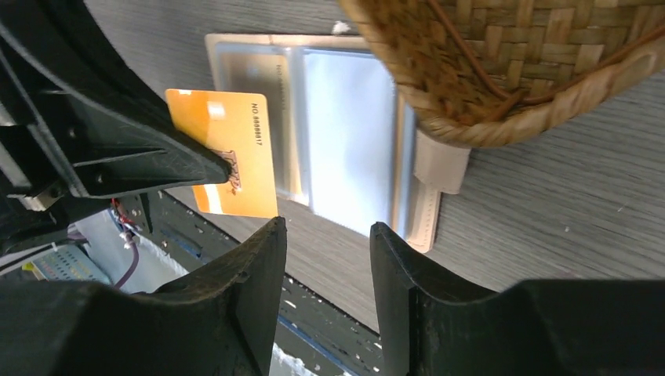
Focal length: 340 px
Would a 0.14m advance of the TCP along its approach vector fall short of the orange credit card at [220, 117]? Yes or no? no
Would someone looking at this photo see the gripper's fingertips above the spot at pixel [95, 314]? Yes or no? yes
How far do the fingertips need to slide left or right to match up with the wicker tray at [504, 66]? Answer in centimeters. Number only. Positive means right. +6.6
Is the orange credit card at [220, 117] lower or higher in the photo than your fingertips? higher
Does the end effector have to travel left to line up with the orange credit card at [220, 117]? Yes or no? yes
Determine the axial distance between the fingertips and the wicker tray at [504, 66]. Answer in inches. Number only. 1.3
